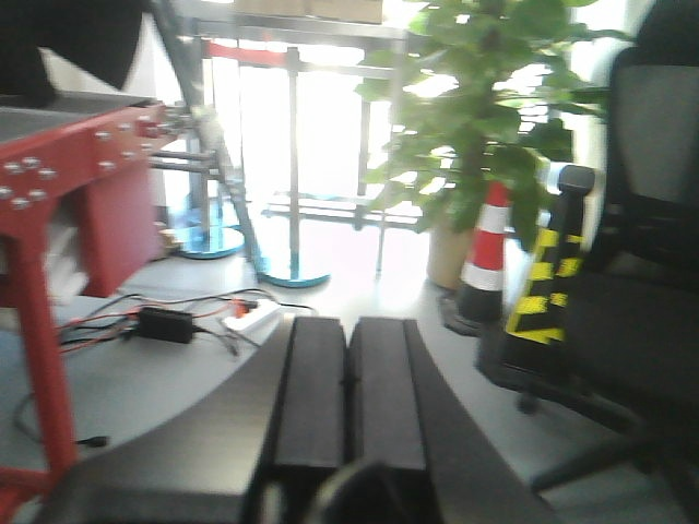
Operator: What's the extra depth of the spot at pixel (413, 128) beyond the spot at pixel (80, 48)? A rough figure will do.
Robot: Around 83 centimeters.
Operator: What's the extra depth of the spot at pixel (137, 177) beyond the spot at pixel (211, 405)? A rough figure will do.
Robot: Around 112 centimeters.
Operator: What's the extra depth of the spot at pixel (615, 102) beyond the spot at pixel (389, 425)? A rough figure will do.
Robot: Around 113 centimeters.
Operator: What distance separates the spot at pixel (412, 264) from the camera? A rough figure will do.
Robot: Around 229 centimeters.
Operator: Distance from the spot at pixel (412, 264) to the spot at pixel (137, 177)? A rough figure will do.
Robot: Around 135 centimeters.
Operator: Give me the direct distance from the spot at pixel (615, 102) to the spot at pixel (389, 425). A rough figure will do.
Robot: Around 133 centimeters.
